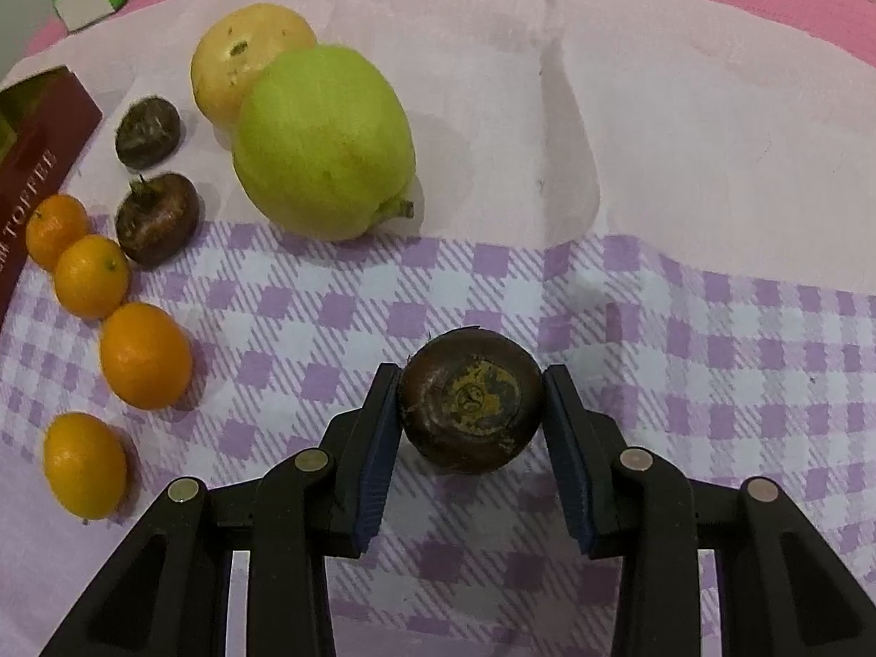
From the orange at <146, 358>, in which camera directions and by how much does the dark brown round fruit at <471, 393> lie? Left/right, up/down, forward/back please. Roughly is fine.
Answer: 11 cm right, 0 cm down, 1 cm back
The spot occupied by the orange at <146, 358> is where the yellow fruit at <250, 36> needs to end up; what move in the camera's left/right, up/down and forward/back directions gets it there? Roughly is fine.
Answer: 1 cm left, 13 cm down, 5 cm back
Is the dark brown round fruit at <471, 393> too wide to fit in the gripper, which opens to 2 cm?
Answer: Yes
